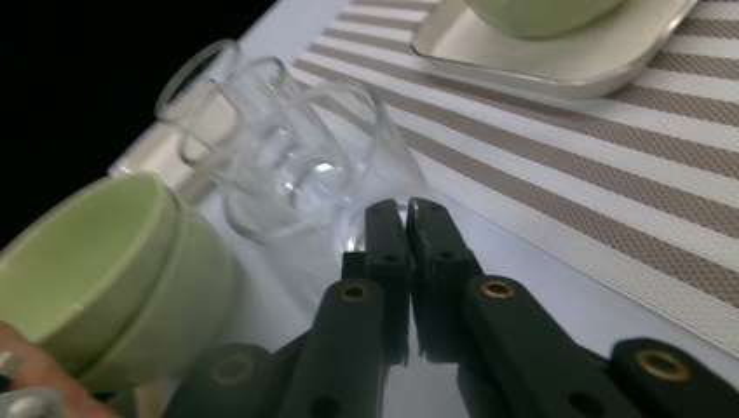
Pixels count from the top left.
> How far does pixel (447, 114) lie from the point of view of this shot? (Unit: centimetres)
Maybe 23.5 centimetres.
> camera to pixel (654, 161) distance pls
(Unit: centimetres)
About 15.8 centimetres.
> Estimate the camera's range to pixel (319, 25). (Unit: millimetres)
Pixel (319, 25) sits about 405 millimetres away.
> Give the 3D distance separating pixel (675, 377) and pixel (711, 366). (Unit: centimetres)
Looks like 9.6 centimetres.
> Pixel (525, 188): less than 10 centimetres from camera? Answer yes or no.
no
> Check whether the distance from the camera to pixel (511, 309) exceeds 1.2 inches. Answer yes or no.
yes
